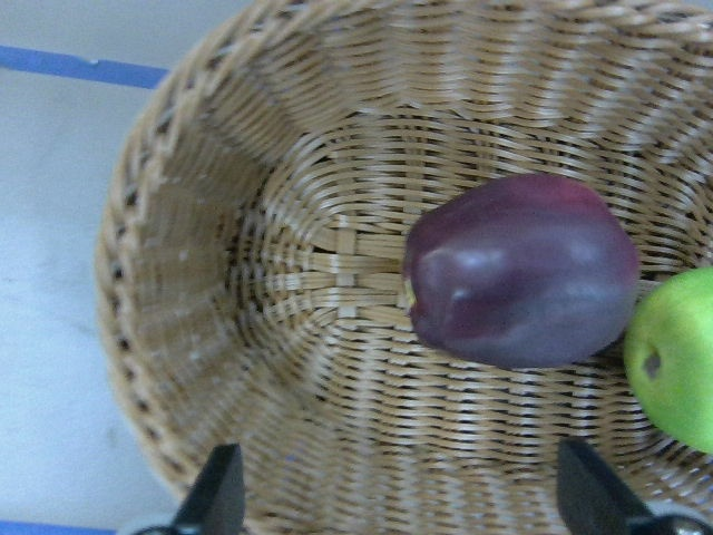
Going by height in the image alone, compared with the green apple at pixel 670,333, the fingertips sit lower.
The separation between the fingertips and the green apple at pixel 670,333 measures 5.4 in.
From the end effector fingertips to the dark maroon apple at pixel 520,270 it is 3.0 in.
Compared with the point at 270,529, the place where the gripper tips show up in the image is higher.
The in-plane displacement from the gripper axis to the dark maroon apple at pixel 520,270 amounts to 1.8 in to the right and 2.1 in up.
